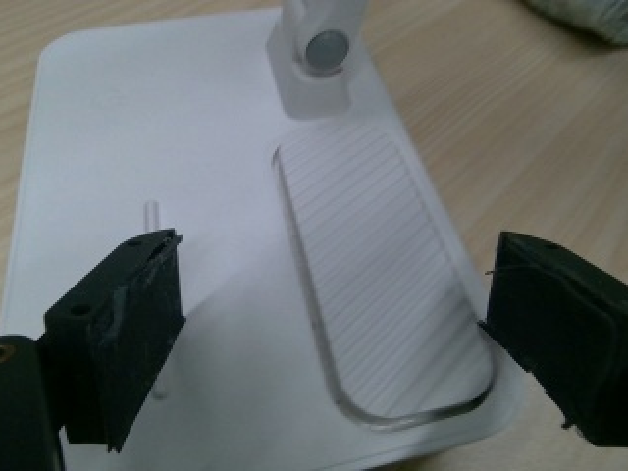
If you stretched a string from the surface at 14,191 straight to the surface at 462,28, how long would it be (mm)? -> roughly 210 mm
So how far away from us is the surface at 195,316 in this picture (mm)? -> Roughly 98 mm from the viewpoint.
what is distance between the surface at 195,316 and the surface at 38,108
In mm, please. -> Straight line: 112 mm.
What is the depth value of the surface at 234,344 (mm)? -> Close to 95 mm.
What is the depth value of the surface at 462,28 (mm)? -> Looks like 215 mm.
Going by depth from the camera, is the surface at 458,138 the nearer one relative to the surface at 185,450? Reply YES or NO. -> NO
